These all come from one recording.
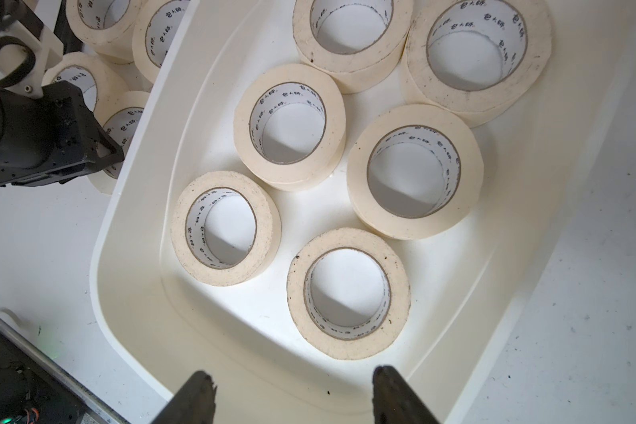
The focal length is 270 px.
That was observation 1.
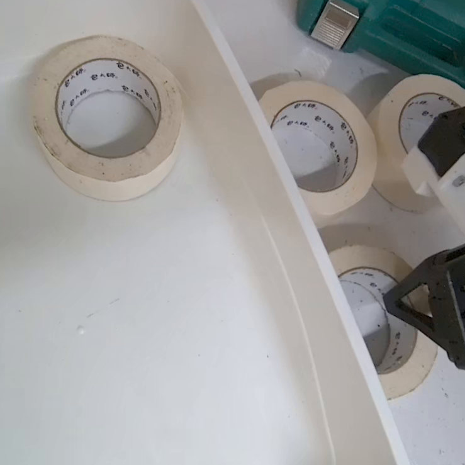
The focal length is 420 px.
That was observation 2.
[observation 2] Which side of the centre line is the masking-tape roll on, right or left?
Left

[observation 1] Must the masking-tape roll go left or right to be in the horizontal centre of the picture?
Right

